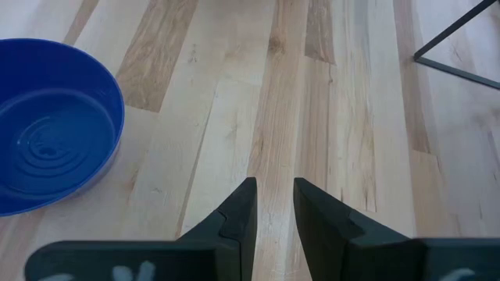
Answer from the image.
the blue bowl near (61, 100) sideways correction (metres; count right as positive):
-0.163
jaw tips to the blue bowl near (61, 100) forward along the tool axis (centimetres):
10.5
